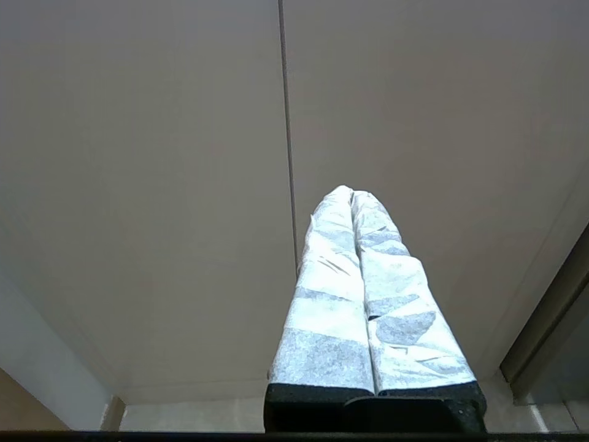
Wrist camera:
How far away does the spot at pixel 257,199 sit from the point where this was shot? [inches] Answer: 29.0in
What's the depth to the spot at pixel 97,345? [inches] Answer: 41.4in
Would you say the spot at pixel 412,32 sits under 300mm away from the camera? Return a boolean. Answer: false
